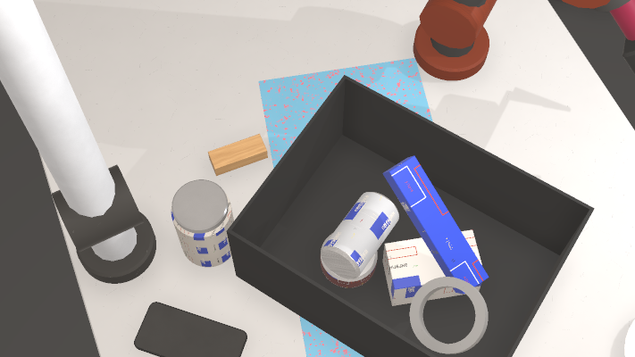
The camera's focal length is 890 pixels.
Prompt: Less than 2.2 m between the lens and the can at (x=360, y=235)?
Response: yes

Prompt: From the camera, how far is the block at (x=238, y=154) in m? Reply in plain English.
Response: Maybe 1.4 m.

Prompt: I need the actual distance from pixel (x=321, y=209) to the phone at (x=191, y=340), not the on-screen one. In m, please. Reply in plain English.
Response: It's about 0.3 m.

Prompt: Where along the depth axis is pixel (x=197, y=245), counting from the camera in m? Reply in plain English.
Response: That's 1.3 m.

Prompt: How much distance separates the camera from the phone at (x=191, y=340) in m? Reply in plain English.
Response: The depth is 1.3 m.

